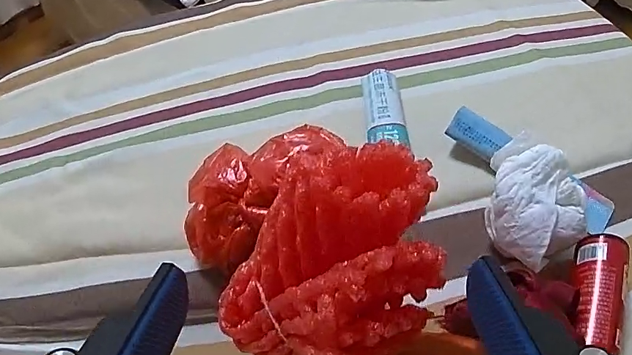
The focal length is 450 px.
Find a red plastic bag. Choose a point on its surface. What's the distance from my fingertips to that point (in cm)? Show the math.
Where the fingertips would meet: at (325, 270), depth ~ 13.1 cm
Red plastic bag: at (232, 189), depth ~ 16.9 cm
Ahead = object depth - fingertip depth = 16.9 - 13.1 = 3.8 cm
Right of the fingertips ~ -3.5 cm
Down from the fingertips ~ -2.1 cm
Straight-line distance = sqrt(ahead**2 + right**2 + down**2) = sqrt(3.8**2 + (-3.5)**2 + (-2.1)**2) = 5.6 cm
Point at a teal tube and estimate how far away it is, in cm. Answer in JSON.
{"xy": [383, 108], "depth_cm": 22.9}
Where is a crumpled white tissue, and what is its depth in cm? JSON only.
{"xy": [533, 211], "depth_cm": 15.0}
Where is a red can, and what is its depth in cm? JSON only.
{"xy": [603, 292], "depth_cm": 12.9}
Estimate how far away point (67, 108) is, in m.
0.286
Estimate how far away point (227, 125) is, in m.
0.250
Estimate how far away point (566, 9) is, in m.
0.304
